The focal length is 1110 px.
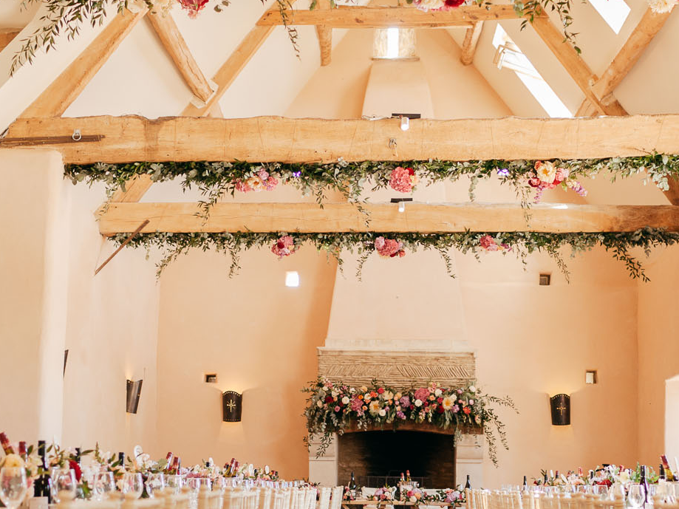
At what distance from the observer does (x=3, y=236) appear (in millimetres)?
8032

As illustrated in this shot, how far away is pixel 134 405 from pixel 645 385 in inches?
236

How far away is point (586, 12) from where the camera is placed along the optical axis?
30.8 feet

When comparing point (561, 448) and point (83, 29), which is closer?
point (83, 29)

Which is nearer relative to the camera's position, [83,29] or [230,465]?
[83,29]

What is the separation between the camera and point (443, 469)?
13560 mm

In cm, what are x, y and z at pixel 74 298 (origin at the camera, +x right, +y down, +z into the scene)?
(-251, 42, 1049)

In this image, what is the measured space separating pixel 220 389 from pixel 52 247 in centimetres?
604

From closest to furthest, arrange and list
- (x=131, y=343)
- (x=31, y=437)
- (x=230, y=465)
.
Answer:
1. (x=31, y=437)
2. (x=230, y=465)
3. (x=131, y=343)

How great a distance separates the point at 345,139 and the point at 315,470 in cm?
590

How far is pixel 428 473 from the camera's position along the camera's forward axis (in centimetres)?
1359

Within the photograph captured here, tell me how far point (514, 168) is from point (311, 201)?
13.6ft

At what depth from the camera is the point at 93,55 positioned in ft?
26.9

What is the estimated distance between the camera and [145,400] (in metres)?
13.3

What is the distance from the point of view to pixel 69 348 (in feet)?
33.6

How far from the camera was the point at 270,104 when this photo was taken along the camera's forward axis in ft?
42.9

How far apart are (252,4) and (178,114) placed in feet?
4.18

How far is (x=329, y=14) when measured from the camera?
36.6 ft

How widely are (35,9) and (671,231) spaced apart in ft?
20.4

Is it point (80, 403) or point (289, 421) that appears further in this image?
point (289, 421)

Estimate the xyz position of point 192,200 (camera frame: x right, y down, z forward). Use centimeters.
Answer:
(-171, -62, 1293)

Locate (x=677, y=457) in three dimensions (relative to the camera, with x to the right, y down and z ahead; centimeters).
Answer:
(371, 223, 1208)

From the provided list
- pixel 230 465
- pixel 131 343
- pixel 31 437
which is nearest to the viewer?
pixel 31 437
